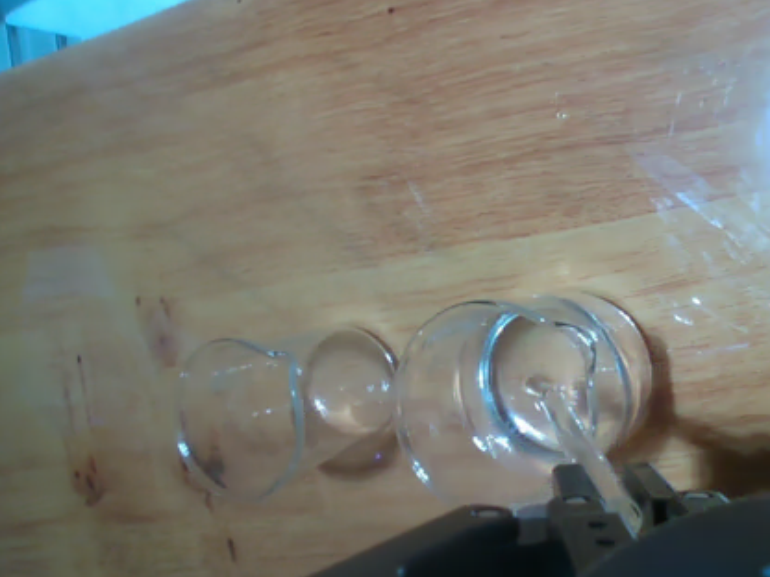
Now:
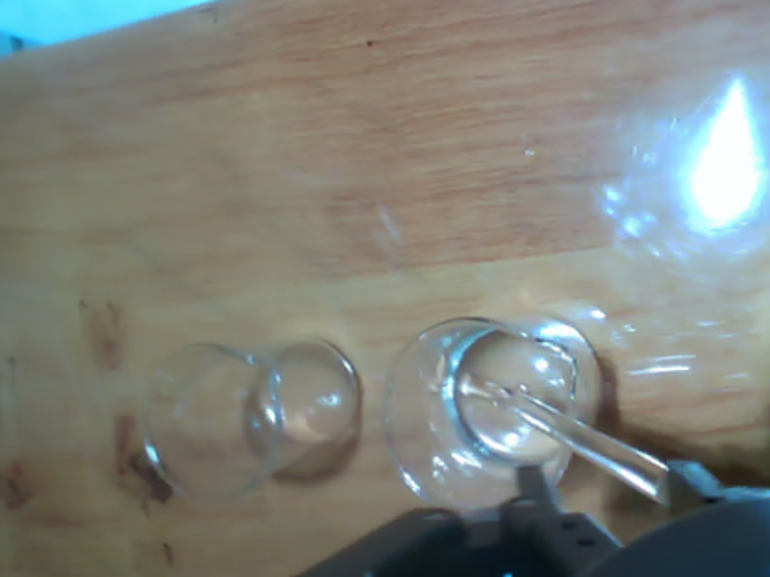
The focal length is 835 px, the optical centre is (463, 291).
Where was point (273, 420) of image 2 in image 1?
[320, 412]
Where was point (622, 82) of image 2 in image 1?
[660, 27]
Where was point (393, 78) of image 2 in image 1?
[415, 46]
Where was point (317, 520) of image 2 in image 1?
[368, 512]
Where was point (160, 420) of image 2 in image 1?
[215, 414]
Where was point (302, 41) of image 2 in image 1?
[323, 15]
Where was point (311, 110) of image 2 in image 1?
[336, 87]
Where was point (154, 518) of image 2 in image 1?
[217, 514]
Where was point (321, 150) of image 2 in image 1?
[348, 129]
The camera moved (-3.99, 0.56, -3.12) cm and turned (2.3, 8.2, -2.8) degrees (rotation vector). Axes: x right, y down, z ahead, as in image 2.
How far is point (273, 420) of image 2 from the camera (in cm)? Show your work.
Same point in image 1: (320, 412)
Lens distortion: small
Corrected for the turn = (320, 412) rotated by (-2.3, -8.2, 2.8) degrees = (185, 441)
Parallax in x = 185 − 273 = -88 px
Pixels from centre = 185 − 463 = -278 px
Depth = (focal length × move right − pixels from centre × move ahead) / parallax = (835 × (-3.99) − (-278) × (-3.12)) / (-88) = (-3331.65 − 867.36) / (-88) = -4199.01 / (-88) = 47.7 cm
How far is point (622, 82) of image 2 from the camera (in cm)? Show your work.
Same point in image 1: (660, 27)
Lens distortion: small
Corrected for the turn = (660, 27) rotated by (-2.3, -8.2, 2.8) degrees = (547, 76)
Parallax in x = 547 − 622 = -75 px
Pixels from centre = 547 − 463 = 84 px
Depth = (focal length × move right − pixels from centre × move ahead) / parallax = (835 × (-3.99) − 84 × (-3.12)) / (-75) = (-3331.65 − (-262.08)) / (-75) = -3069.57 / (-75) = 40.9 cm
